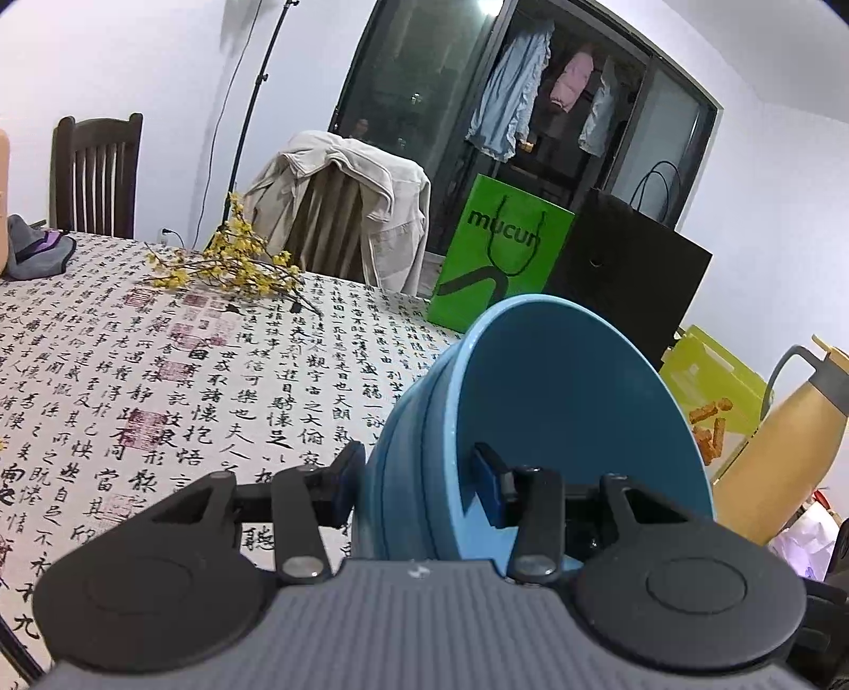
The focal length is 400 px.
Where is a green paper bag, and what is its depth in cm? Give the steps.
Location: (500, 260)
Opposite edges: (449, 245), (545, 283)
Apparent size = sqrt((545 - 449)^2 + (283 - 245)^2) = 103 px
Physical size: about 18.1 cm
Depth = focal length * physical size / apparent size = 400 * 18.1 / 103 = 70.3 cm
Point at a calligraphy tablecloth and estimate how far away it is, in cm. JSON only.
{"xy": [159, 381], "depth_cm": 35.5}
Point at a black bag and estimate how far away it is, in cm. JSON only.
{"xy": [631, 276], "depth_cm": 62.6}
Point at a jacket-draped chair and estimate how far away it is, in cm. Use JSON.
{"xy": [340, 212], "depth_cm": 128.5}
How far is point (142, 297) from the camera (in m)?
0.47
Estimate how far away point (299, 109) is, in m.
1.56
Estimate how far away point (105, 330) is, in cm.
37.9
